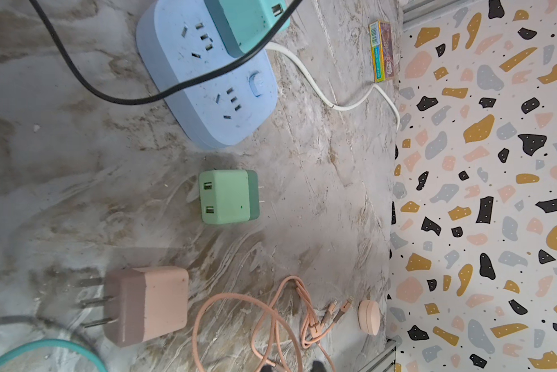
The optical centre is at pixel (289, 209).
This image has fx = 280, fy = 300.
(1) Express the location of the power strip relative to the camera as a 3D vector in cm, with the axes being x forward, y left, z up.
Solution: (20.5, 4.8, 7.9)
